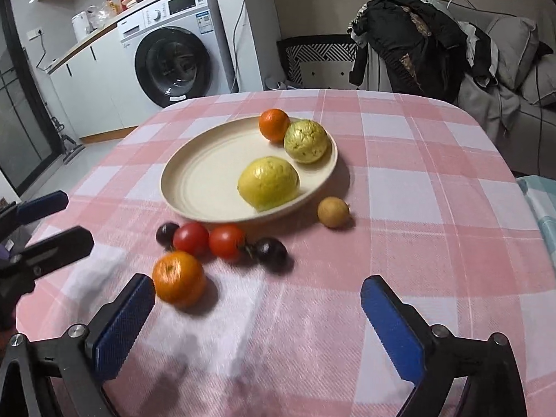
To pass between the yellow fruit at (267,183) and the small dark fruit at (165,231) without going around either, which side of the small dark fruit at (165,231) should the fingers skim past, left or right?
Right
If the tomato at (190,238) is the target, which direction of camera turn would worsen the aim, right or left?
Right
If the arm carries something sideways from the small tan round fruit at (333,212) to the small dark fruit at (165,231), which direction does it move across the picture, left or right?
Left
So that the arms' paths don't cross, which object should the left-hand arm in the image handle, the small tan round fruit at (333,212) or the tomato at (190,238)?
The tomato
